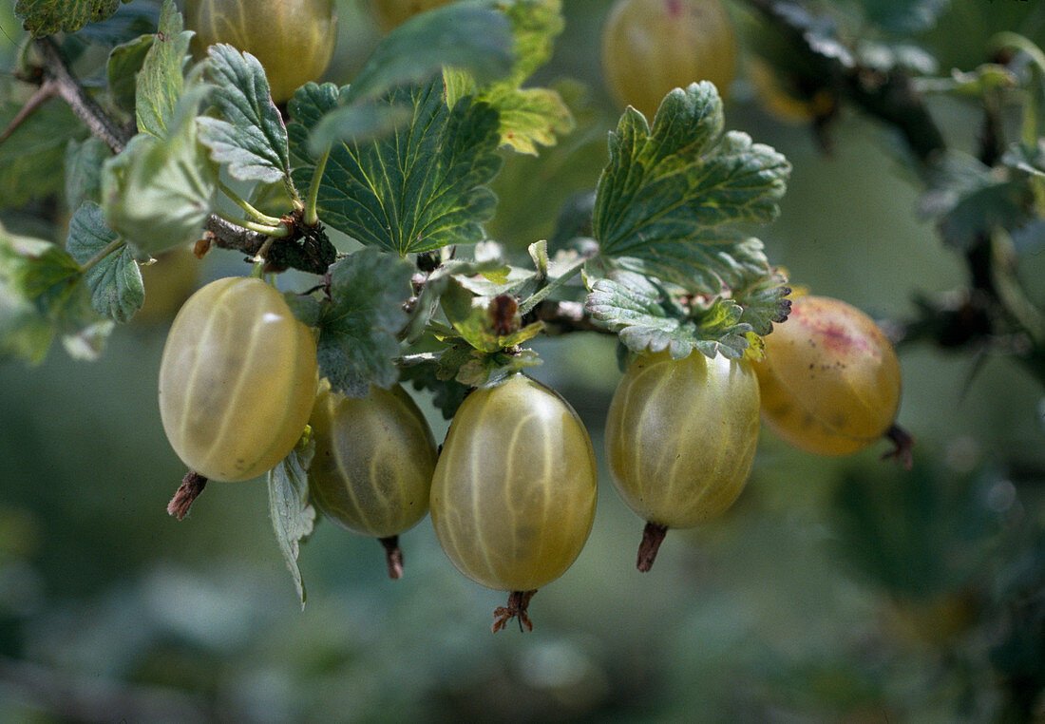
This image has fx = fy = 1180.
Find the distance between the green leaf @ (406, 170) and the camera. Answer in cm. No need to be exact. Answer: 13 centimetres
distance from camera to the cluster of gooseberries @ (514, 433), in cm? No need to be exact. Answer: 12 centimetres
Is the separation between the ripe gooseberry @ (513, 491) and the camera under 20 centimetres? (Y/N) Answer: Y
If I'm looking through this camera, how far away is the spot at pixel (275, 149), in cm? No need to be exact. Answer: 13 centimetres
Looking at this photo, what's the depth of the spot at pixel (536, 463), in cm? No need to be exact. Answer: 12 centimetres
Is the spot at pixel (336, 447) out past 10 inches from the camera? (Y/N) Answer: N
